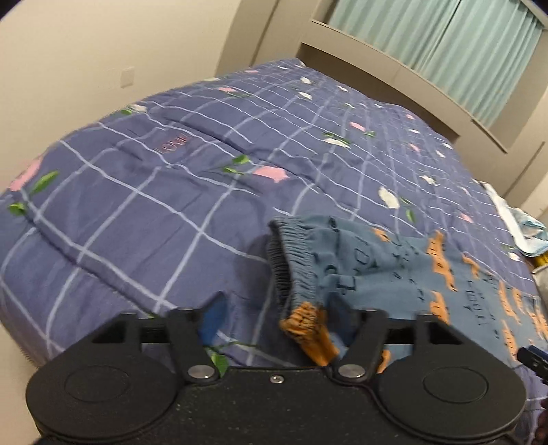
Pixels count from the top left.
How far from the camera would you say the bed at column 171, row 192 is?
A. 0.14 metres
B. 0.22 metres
B
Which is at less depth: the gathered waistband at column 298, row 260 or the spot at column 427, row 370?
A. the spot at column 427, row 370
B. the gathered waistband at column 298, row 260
A
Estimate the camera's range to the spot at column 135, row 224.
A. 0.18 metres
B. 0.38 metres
A
